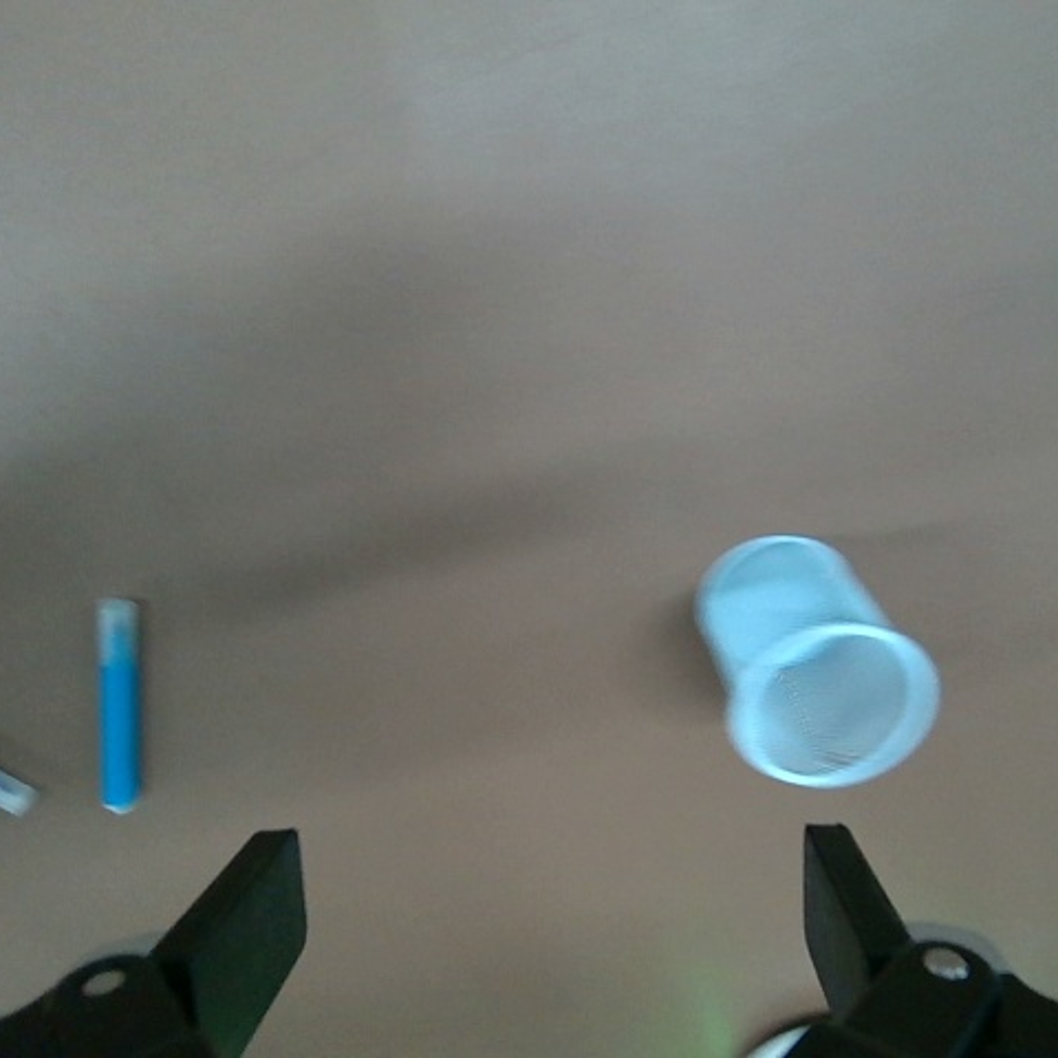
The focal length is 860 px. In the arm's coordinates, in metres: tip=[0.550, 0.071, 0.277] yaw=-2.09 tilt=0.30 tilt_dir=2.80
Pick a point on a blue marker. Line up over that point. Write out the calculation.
Blue marker: pixel (117, 616)
Going straight down, the gripper lands at: (551, 428)
Error right in the picture ~ -0.227 m
Error up in the picture ~ -0.090 m
Picture right, in the arm's axes = (cos(yaw), sin(yaw)) = (cos(-2.09), sin(-2.09)) = (-0.496, -0.868)
Picture up, in the arm's axes = (-sin(yaw), cos(yaw)) = (0.868, -0.496)
Move = error right * picture right + error up * picture up = -0.227 * (-0.496, -0.868) + (-0.090) * (0.868, -0.496) = (0.034, 0.242) m
New position = tip + move = (0.550, 0.071) + (0.034, 0.242) = (0.584, 0.313) m
Length of the move = sqrt(0.034**2 + 0.242**2) = 0.244 m
Lined up already (within 0.02 m)? 0.244 >= 0.02, so no
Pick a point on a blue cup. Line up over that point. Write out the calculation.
Blue cup: pixel (834, 693)
Going straight down, the gripper lands at: (551, 428)
Error right in the picture ~ 0.144 m
Error up in the picture ~ -0.139 m
Picture right, in the arm's axes = (cos(yaw), sin(yaw)) = (cos(-2.09), sin(-2.09)) = (-0.496, -0.868)
Picture up, in the arm's axes = (-sin(yaw), cos(yaw)) = (0.868, -0.496)
Move = error right * picture right + error up * picture up = 0.144 * (-0.496, -0.868) + (-0.139) * (0.868, -0.496) = (-0.192, -0.056) m
New position = tip + move = (0.550, 0.071) + (-0.192, -0.056) = (0.358, 0.015) m
Length of the move = sqrt((-0.192)**2 + (-0.056)**2) = 0.200 m
Lined up already (within 0.02 m)? 0.200 >= 0.02, so no
